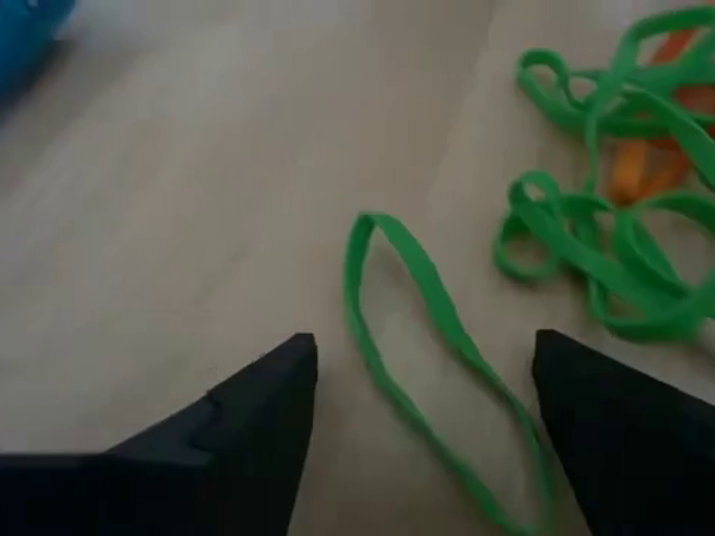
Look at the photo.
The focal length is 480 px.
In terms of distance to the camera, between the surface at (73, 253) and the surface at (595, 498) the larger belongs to the surface at (73, 253).
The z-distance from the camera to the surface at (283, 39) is 17.8 cm.
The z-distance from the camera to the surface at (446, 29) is 16.8 cm.
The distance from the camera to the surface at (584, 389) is 8.2 cm.
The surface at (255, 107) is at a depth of 16.1 cm.
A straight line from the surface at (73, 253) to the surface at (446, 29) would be 14.0 cm long.
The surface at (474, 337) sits 11.0 cm from the camera.
